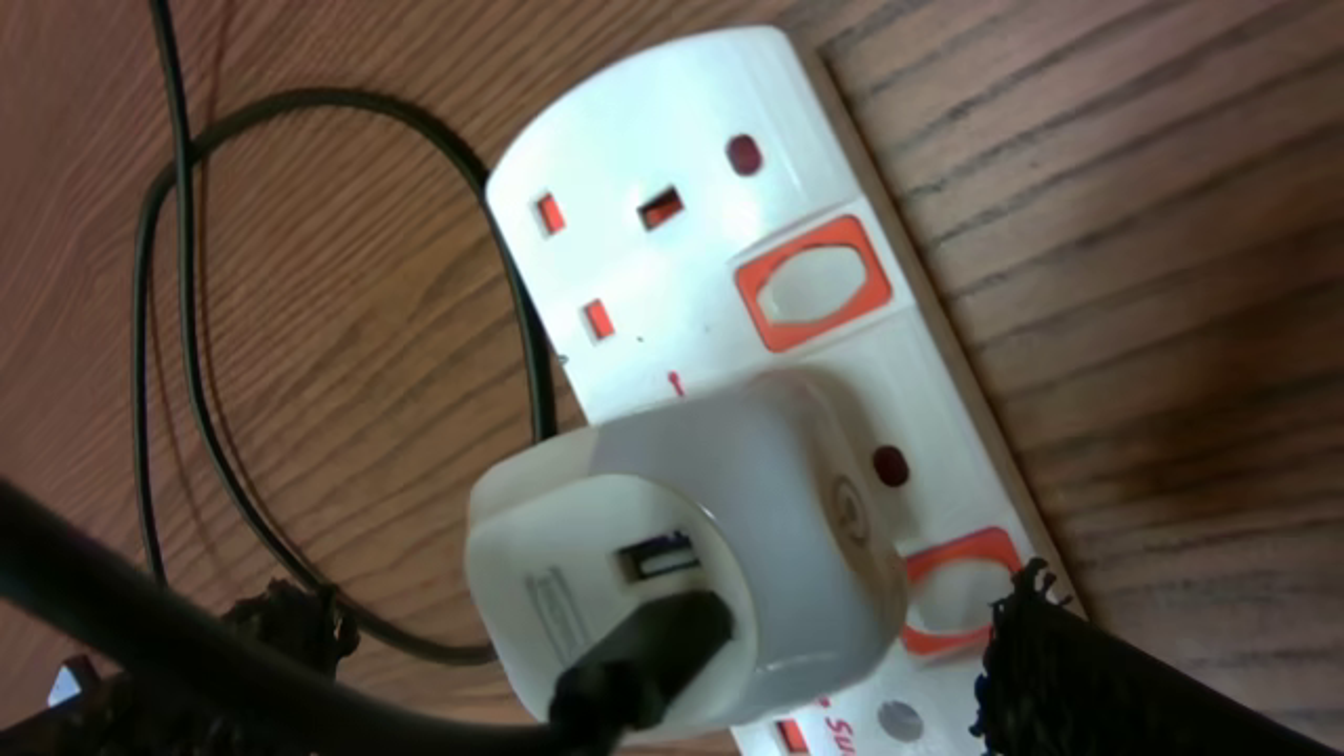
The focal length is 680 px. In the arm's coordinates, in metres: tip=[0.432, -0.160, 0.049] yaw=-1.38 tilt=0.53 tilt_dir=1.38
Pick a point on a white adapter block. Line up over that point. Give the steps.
White adapter block: pixel (715, 523)
Spot straight below the gripper: (664, 624)
Error right in the picture ≈ 0.009 m
Error up in the picture ≈ 0.018 m
Picture right, in the arm's axes = (cos(yaw), sin(yaw)) = (cos(-1.38), sin(-1.38)) = (0.190, -0.982)
Picture up, in the arm's axes = (-sin(yaw), cos(yaw)) = (0.982, 0.190)
Move = error right × picture right + error up × picture up = 0.009 × (0.190, -0.982) + 0.018 × (0.982, 0.190) = (0.019, -0.005) m
New position = tip + move = (0.432, -0.160) + (0.019, -0.005) = (0.451, -0.165) m
Distance to move = √(0.019² + (-0.005)²) = 0.01965 m
Already lined up (within 0.02 m)? 0.01965 < 0.02, so yes
